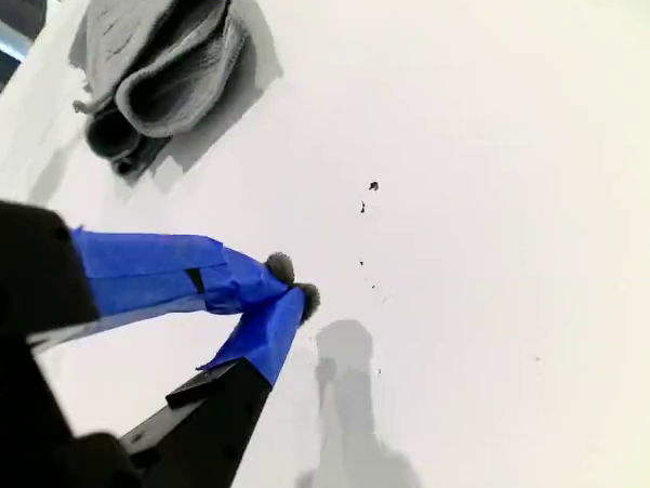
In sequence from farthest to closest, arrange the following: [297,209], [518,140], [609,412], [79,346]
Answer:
[79,346], [297,209], [518,140], [609,412]

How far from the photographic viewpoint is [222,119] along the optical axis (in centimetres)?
22.9

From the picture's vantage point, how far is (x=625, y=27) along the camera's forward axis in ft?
0.430

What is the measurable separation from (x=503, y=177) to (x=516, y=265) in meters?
0.027

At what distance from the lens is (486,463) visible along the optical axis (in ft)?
0.379

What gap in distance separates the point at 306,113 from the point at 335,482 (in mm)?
134

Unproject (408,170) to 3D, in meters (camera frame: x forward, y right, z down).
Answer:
(0.159, 0.027, -0.024)

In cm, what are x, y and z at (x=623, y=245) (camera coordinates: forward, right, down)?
(11.4, 7.0, 0.0)

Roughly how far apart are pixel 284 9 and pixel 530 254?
6.54 inches

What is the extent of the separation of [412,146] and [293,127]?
0.059 meters

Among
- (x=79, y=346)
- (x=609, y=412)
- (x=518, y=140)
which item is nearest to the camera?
(x=609, y=412)

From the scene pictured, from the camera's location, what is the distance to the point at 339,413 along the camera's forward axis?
144 mm

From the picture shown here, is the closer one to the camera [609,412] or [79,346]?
[609,412]

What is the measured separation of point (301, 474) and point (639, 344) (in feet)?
0.318

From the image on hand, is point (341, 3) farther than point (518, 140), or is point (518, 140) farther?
point (341, 3)

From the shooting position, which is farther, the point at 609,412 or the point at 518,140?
the point at 518,140

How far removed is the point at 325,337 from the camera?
15.7 cm

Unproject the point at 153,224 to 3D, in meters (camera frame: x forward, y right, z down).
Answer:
(0.237, -0.083, -0.009)

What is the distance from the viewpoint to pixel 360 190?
0.168 meters

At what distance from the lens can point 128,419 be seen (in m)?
0.201

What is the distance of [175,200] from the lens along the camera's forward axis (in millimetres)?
229

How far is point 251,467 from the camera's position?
157 millimetres
